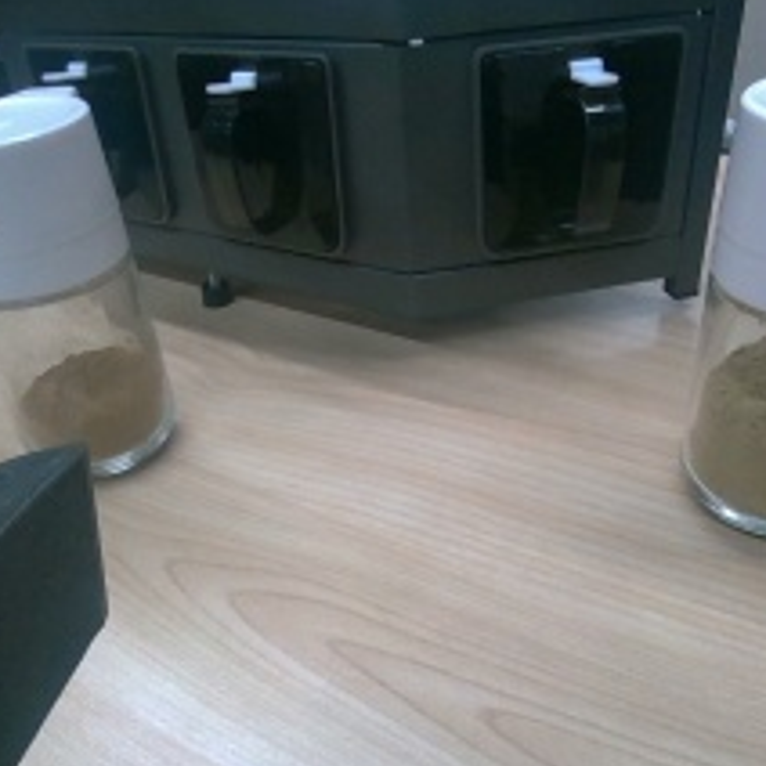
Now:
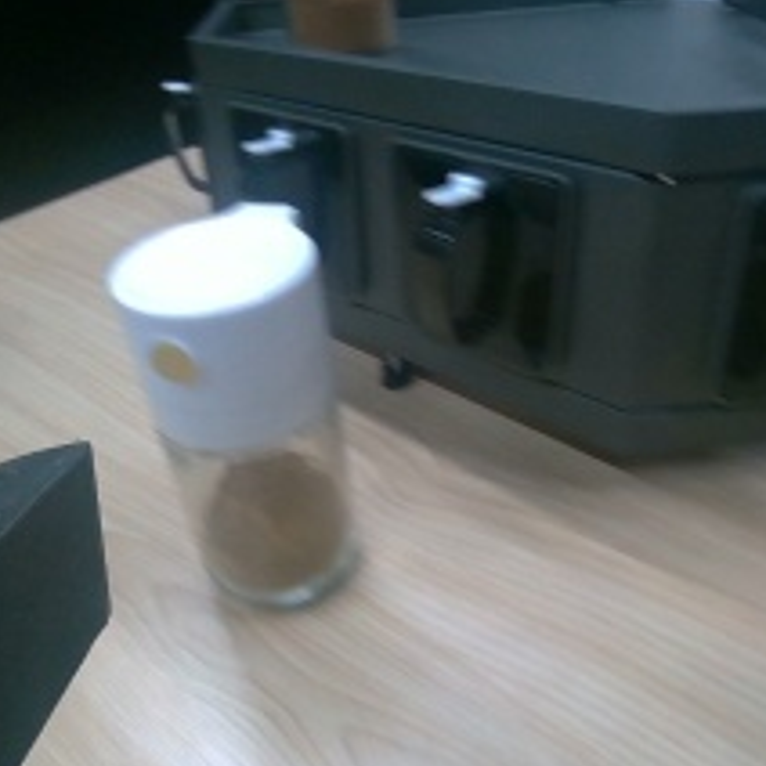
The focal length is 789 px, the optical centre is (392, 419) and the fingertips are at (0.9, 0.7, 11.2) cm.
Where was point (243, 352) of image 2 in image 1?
[26, 190]
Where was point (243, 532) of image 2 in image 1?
[59, 405]
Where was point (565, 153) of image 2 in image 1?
[320, 35]
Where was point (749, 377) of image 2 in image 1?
[511, 231]
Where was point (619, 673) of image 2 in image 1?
[421, 484]
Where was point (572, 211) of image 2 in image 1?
[333, 88]
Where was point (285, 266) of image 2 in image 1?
[61, 117]
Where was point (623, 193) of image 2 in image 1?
[374, 62]
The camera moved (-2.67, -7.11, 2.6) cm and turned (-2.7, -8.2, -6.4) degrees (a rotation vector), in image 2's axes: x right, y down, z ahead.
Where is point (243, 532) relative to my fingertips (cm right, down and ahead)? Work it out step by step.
Match in image 1: (59, 405)
Lens distortion: small
Without the rotation = (59, 405) rotated by (2.7, 8.2, 6.4) degrees = (190, 340)
Disparity in y = 340 - 532 = -192 px
Pixels from centre = 340 - 419 = -79 px
Depth = (focal length * move down - pixels from centre * move ahead) / disparity = (789 * (-7.11) - (-79) * 2.6) / (-192) = (-5609.79 - (-205.4)) / (-192) = -5404.39 / (-192) = 28.1 cm
Right of the camera = (x - centre x) * depth / focal length = (243 - 392) * 28.1 / 789 = -5.3 cm
Down from the camera = (y - centre y) * depth / focal length = (532 - 419) * 28.1 / 789 = 4.0 cm
Offset = (right, down, depth) - fingertips = (-5.3, 4.0, 28.1) - (0.9, 0.7, 11.2) = (-6.2, 3.3, 16.9) cm
Would closing now pinch that exact spot? no
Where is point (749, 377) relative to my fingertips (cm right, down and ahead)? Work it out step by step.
Match in image 1: (511, 231)
Lens distortion: small
Without the rotation = (511, 231) rotated by (2.7, 8.2, 6.4) degrees = (656, 206)
Disparity in y = 206 - 377 = -171 px
Pixels from centre = 206 - 419 = -213 px
Depth = (focal length * move down - pixels from centre * move ahead) / disparity = (789 * (-7.11) - (-213) * 2.6) / (-171) = (-5609.79 - (-553.8)) / (-171) = -5055.99 / (-171) = 29.6 cm
Right of the camera = (x - centre x) * depth / focal length = (749 - 392) * 29.6 / 789 = 13.4 cm
Down from the camera = (y - centre y) * depth / focal length = (377 - 419) * 29.6 / 789 = -1.6 cm
Offset = (right, down, depth) - fingertips = (13.4, -1.6, 29.6) - (0.9, 0.7, 11.2) = (12.5, -2.3, 18.4) cm
Would closing now pinch that exact spot? no
